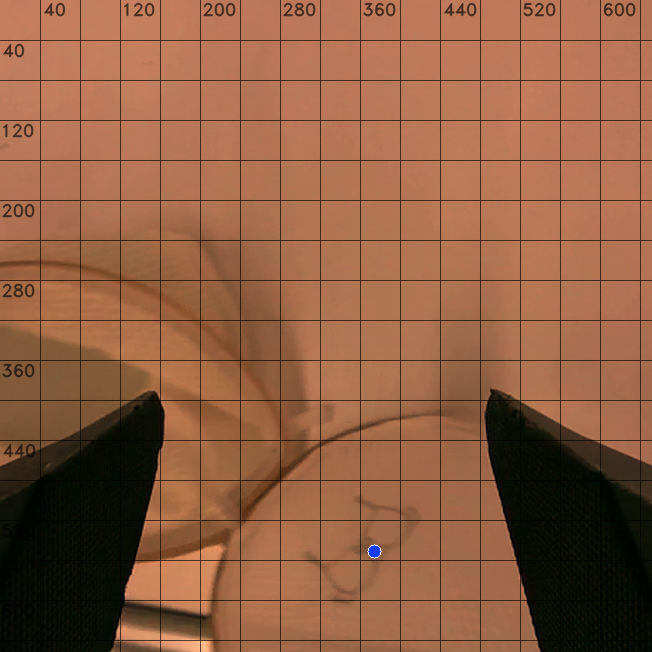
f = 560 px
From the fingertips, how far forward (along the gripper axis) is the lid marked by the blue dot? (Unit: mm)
Approx. 22mm.
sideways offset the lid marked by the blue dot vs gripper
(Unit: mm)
Right 27mm.
